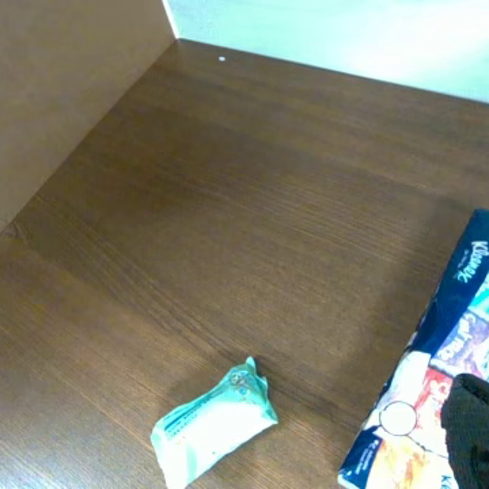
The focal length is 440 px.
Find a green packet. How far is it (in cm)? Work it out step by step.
Position in the image: (209, 425)
Edge pixels: (159, 461), (266, 386)
Span in the image = √((266 - 159)² + (461 - 386)²) = 131 px
Actual span ≈ 11.2 cm
Depth = focal length · actual span / span in the image = 440 · 11.2 / 131 = 37.6 cm
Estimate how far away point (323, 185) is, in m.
0.520
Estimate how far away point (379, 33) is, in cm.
53.3
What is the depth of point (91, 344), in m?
0.487
